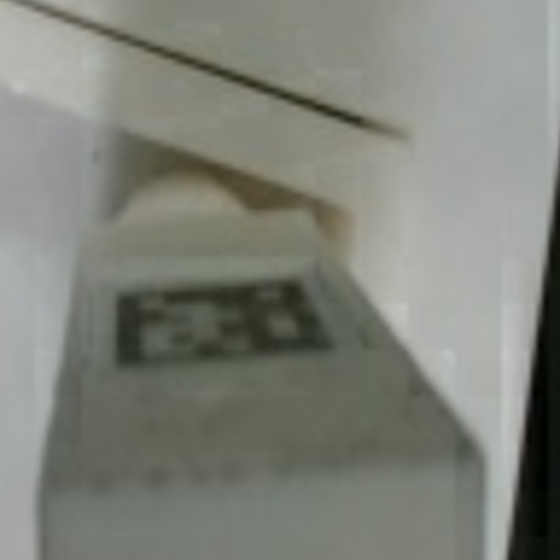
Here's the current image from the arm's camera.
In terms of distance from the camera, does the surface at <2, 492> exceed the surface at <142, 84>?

Yep

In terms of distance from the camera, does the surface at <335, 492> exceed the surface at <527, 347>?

Nope

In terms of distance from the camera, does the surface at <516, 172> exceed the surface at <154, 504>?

Yep

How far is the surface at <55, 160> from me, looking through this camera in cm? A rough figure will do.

14 cm

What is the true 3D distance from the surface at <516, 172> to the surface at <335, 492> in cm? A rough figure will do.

7 cm

